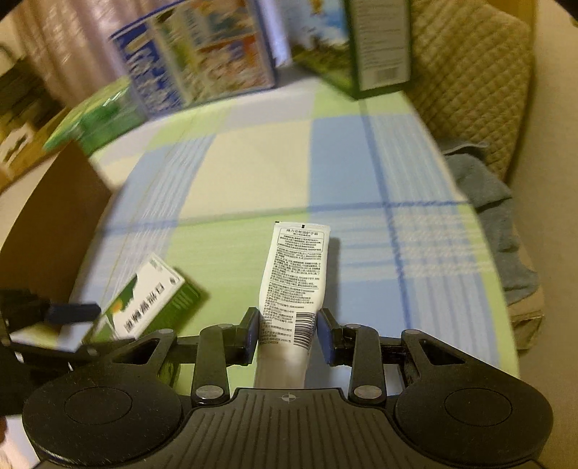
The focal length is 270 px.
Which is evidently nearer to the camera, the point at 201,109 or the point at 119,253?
the point at 119,253

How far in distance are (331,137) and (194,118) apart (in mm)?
272

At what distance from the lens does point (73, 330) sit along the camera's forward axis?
228mm

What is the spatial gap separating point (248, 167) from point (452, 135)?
1.736ft

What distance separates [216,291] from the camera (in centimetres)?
22.7

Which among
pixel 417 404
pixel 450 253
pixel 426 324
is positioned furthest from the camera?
pixel 450 253

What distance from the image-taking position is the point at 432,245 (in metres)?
0.211

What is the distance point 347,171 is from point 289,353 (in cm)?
21.1

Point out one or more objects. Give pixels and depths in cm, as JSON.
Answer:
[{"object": "bright green box", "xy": [98, 119], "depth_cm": 42.2}, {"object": "blue picture carton", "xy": [195, 54], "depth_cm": 36.5}, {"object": "dark green milk carton", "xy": [376, 43], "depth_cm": 28.8}, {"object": "white tube", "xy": [294, 285], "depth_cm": 15.0}, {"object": "grey towel", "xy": [499, 217], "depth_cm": 46.5}]

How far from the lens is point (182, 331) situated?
21.1cm

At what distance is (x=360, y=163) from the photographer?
0.282 m

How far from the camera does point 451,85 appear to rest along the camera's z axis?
1.441 feet

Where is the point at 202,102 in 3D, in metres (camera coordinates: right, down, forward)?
(-0.171, -0.288, 0.452)

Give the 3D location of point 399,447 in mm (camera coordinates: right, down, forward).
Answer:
(21, 38, 38)

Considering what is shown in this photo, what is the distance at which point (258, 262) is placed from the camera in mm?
236

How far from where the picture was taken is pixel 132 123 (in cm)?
47.0

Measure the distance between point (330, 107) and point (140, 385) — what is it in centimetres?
40.8

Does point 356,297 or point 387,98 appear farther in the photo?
point 387,98
